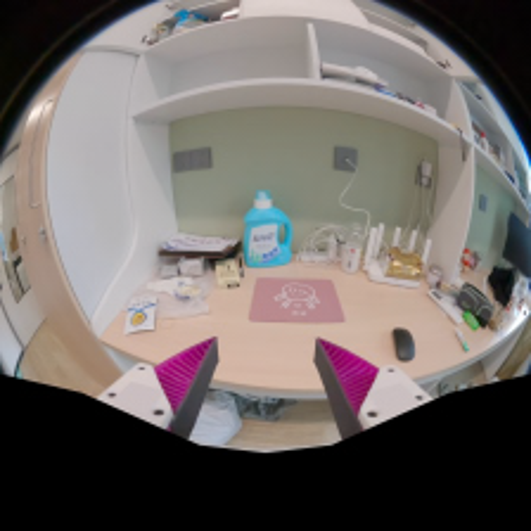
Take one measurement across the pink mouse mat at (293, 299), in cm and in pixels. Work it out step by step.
True size ≈ 25.9 cm
Endpoints: (252, 299), (337, 299)
Size in the image = 337 − 252 = 85 px
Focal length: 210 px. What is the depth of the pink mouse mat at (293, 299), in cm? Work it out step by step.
Depth = focal length × true size ÷ size in the image = 210 × 25.9 ÷ 85 = 64.0 cm
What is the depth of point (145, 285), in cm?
64.3
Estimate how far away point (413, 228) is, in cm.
74.2
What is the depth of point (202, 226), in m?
0.86
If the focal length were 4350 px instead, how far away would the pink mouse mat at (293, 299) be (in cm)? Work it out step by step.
Depth = focal length × true size ÷ size in the image = 4350 × 25.9 ÷ 85 = 1325.5 cm
